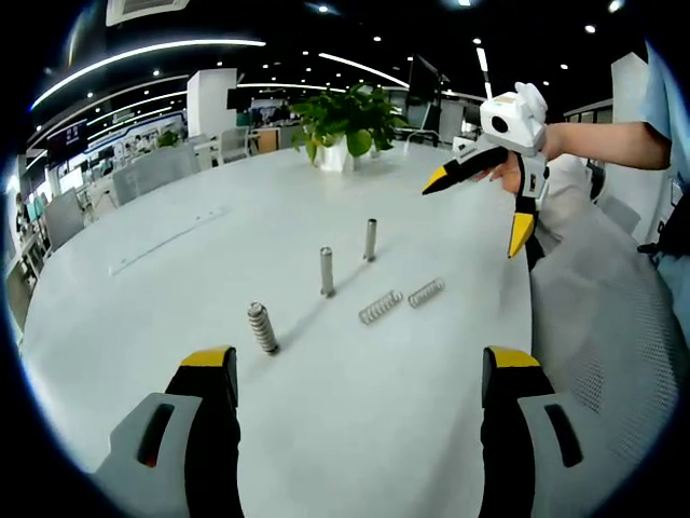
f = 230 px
Please tell me the depth of the point at <414, 362> as seen from the camera.
About 7.1 inches
The point at <373, 296> is less than 5 inches from camera, true? Return a boolean.
False
is the point at <429, 416> closer than 3 inches to the camera
Return a boolean.
False
the camera and the point at <279, 191> less than 10 inches apart? Return a boolean.
False
How far off is the point at <349, 229> from whoever took this picture?
About 14.9 inches
which of the point at <455, 216> and the point at <352, 121> does the camera see from farther away
The point at <352, 121>
